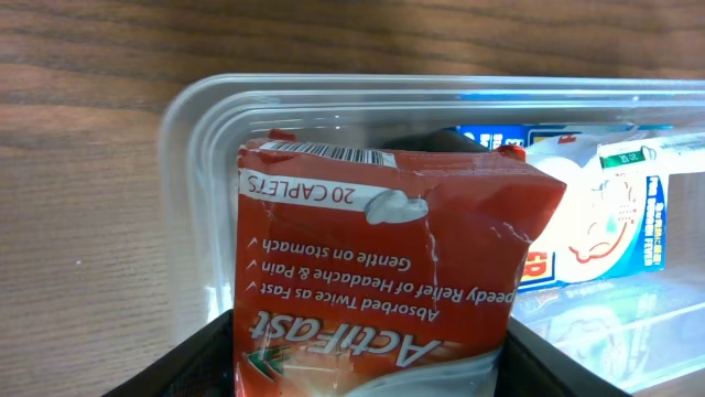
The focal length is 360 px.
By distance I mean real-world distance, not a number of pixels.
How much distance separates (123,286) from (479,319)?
179 mm

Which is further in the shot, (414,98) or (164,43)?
(414,98)

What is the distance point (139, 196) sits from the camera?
0.575 ft

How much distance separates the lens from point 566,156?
0.563 feet

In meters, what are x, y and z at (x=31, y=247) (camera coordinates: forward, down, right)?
(0.164, 0.022, -0.150)

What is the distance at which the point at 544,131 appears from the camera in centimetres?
20.1

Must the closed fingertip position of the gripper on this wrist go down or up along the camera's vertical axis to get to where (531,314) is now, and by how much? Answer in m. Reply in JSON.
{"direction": "down", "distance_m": 0.047}

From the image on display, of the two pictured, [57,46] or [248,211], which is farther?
[57,46]

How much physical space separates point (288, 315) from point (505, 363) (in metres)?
0.048

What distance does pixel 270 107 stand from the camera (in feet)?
0.615

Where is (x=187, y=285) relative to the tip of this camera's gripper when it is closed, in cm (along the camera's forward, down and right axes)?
(9.2, 1.2, -8.7)

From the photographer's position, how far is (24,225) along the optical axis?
0.533 ft

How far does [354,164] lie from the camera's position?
0.069 meters

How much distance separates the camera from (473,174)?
0.227 feet

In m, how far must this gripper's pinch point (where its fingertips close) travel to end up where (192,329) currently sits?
0.134

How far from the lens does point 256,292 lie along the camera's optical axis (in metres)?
0.071

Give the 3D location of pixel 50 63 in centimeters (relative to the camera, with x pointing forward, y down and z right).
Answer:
(15.7, -6.0, -13.5)

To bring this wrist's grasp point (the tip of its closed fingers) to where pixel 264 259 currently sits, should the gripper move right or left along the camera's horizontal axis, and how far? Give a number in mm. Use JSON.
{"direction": "left", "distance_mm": 16}

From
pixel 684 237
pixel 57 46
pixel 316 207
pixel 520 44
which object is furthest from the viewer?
pixel 684 237

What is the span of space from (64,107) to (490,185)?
18.7 cm

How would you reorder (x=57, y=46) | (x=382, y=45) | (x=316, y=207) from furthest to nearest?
(x=382, y=45) → (x=57, y=46) → (x=316, y=207)

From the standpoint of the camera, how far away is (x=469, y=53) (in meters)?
0.219

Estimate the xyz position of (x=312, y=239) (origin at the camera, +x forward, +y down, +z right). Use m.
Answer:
(0.068, 0.008, -0.008)

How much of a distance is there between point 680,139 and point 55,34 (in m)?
0.292

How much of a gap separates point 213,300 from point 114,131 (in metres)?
0.098

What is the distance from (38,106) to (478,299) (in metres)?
0.197

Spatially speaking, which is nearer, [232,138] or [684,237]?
[232,138]
